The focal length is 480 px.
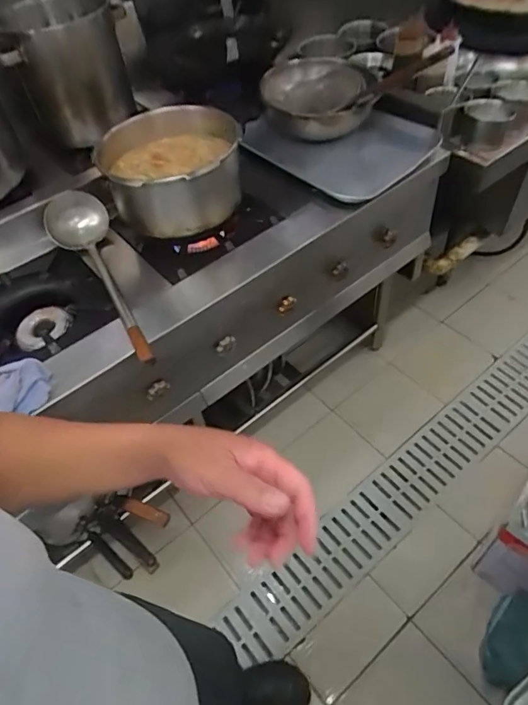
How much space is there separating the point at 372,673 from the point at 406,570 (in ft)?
0.91

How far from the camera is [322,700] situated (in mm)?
1245

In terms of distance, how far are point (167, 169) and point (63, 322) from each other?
1.281 ft

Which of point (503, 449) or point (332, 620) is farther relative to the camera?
point (503, 449)

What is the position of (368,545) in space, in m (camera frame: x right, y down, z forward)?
(0.314, 0.580, 1.459)

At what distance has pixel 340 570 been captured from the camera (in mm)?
1414

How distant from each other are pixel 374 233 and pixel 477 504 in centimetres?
90.7

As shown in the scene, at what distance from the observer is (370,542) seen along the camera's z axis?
57.65 inches

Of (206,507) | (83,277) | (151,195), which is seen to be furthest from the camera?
(206,507)

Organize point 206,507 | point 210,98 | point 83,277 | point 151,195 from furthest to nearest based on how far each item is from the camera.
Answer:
point 206,507 > point 210,98 > point 83,277 > point 151,195

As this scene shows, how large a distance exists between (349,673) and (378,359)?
104.3 cm

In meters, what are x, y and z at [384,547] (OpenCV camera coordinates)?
(0.362, 0.582, 1.450)

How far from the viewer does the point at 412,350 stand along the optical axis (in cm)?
191.4

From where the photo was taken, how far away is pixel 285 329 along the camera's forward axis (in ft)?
3.86

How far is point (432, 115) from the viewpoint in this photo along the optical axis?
1.21 m

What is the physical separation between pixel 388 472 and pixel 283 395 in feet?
1.40

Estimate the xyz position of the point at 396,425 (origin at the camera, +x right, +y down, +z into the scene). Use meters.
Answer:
(0.493, 0.273, 1.799)

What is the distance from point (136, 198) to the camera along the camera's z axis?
3.070 feet

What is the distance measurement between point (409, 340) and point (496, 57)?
1.03m

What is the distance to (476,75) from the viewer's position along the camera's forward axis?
1377mm

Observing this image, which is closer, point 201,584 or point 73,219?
point 73,219

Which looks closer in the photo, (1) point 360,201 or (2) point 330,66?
(1) point 360,201

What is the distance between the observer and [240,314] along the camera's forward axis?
106.7 cm
